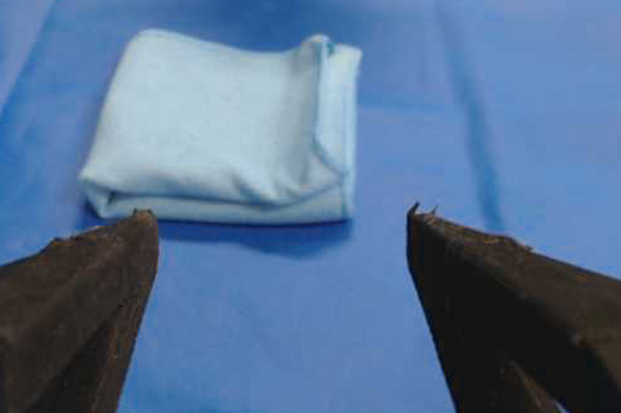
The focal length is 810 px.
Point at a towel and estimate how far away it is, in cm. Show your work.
Location: (216, 131)
Edges: (99, 121), (354, 132)
Size in the image = √((354 - 99)² + (132 - 121)²) = 255 px
True size ≈ 14.1 cm
Distance from the camera = focal length · true size / size in the image = 810 · 14.1 / 255 = 44.8 cm
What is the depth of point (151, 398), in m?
0.350
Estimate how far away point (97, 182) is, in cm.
41.2
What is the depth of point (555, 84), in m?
0.511
